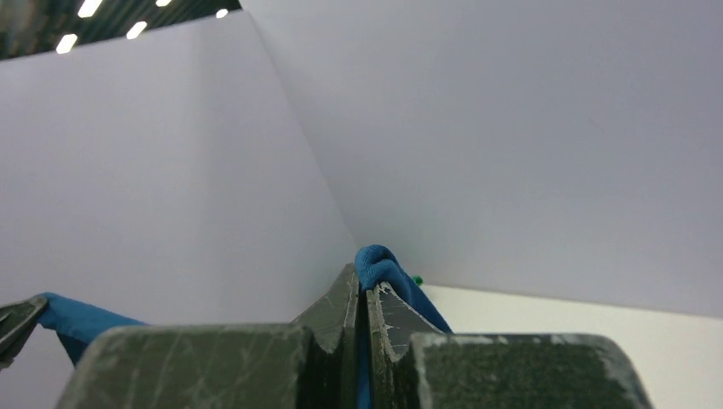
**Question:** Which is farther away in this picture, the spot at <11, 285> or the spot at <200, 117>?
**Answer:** the spot at <200, 117>

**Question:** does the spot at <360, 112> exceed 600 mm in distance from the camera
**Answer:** yes

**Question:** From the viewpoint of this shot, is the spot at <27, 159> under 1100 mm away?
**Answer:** yes

